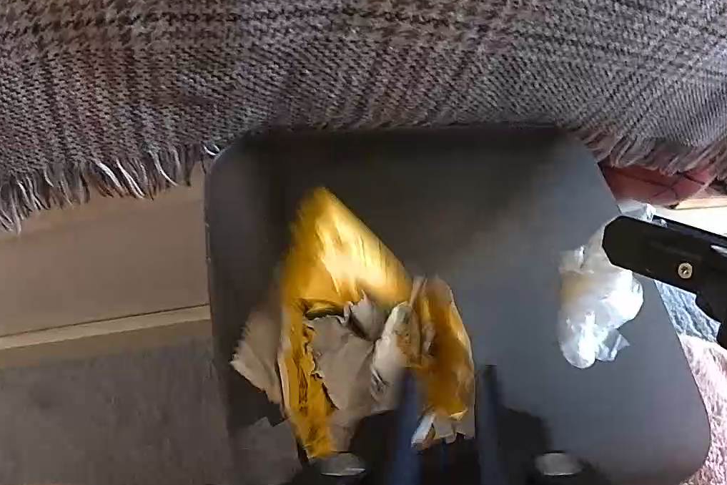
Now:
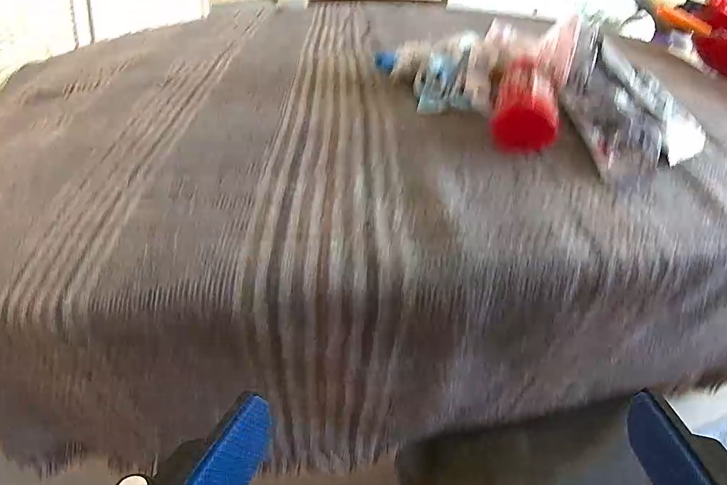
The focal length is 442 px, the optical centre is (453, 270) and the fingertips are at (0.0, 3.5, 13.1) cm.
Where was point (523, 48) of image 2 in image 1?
out of view
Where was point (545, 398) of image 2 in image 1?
[423, 70]
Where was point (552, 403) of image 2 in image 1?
[436, 89]
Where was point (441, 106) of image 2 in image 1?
out of view
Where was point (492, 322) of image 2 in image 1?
out of view
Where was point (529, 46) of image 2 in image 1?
out of view
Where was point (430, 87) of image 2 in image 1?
out of view
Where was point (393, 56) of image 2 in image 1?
out of view
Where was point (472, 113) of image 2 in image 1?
out of view
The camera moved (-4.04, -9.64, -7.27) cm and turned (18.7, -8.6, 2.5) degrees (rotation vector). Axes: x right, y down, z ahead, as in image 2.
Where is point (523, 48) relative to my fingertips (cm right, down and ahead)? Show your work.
Same point in image 1: out of view, so can't triangulate
Depth ~ 28.0 cm
Right of the camera ~ 4.9 cm
Down from the camera ~ -15.7 cm
Offset = (right, down, depth) - fingertips = (4.9, -15.7, 28.0) - (0.0, 3.5, 13.1) = (4.9, -19.2, 14.9) cm
Between the fingers? no
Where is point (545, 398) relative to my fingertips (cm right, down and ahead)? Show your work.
Same point in image 1: (423, 70)
Lens distortion: too large to triangulate
Depth ~ 24.3 cm
Right of the camera ~ 5.3 cm
Down from the camera ~ 7.4 cm
Offset = (right, down, depth) - fingertips = (5.3, 7.4, 24.3) - (0.0, 3.5, 13.1) = (5.3, 3.9, 11.2) cm
Between the fingers? no
